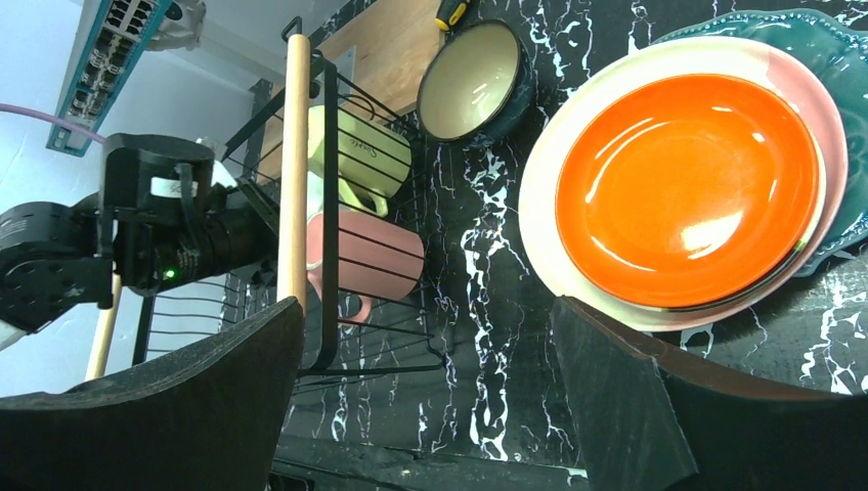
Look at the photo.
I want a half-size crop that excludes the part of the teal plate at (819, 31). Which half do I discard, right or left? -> right
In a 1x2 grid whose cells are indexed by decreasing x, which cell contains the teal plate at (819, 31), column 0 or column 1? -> column 0
